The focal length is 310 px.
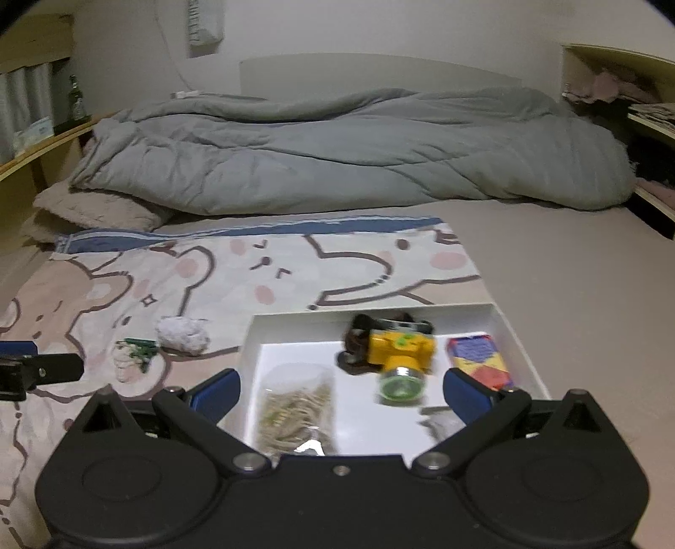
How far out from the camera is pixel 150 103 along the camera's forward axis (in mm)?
767

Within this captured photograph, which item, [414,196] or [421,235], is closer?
[421,235]

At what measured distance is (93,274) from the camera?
51.6cm

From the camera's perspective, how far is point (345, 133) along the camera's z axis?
2.441 feet

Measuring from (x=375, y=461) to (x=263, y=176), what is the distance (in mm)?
741

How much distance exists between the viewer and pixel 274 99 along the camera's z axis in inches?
39.81

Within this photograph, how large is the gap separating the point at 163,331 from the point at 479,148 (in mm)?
825

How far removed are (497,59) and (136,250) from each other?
4.706ft

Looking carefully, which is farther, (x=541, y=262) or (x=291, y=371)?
(x=541, y=262)

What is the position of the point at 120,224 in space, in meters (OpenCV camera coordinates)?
(-0.548, -0.169, 0.614)

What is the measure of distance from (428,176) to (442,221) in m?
0.146

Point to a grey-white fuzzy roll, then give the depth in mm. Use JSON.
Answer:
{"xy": [183, 333], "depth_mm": 370}

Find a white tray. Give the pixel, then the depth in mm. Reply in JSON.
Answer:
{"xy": [523, 359], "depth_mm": 306}

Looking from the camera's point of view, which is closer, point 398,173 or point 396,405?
point 396,405

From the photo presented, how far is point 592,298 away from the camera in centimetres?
45.1

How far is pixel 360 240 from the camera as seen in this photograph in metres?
0.569

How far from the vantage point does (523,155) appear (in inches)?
28.40

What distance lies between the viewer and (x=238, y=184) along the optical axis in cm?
69.1

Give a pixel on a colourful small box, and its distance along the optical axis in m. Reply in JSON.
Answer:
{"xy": [479, 360], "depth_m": 0.339}

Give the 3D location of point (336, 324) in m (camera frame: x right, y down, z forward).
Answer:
(-0.009, 0.039, 0.386)

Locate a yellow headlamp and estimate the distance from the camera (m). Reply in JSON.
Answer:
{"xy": [401, 354], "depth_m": 0.320}
